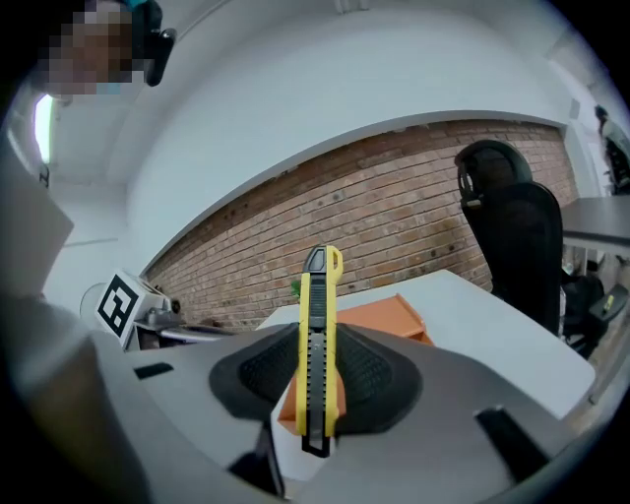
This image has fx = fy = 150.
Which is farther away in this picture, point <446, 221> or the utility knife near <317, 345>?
Point <446, 221>.
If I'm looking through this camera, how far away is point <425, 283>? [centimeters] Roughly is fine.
Looks like 49 centimeters.
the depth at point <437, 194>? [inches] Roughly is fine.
I'd estimate 23 inches.
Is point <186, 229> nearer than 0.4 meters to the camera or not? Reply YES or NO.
NO.
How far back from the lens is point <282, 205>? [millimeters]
Roughly 807 millimeters.
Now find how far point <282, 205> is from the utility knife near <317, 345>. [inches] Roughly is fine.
Around 32 inches, point to point.
